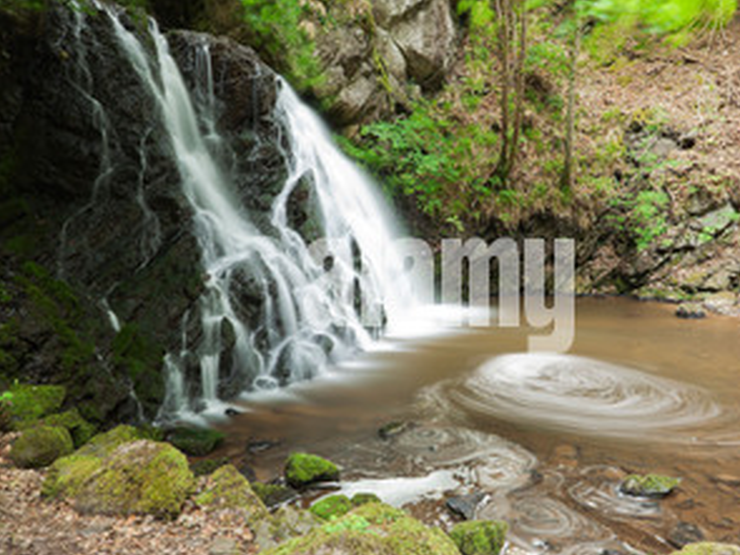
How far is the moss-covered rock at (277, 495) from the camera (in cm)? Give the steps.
Edge pixels: (254, 492), (297, 493)
Real size: about 33.9 cm
Size in the image = sqrt((297 - 254)^2 + (493 - 492)^2) = 43 px
Focal length: about 460 px
Depth = focal length * real size / size in the image = 460 * 33.9 / 43 = 362.7 cm
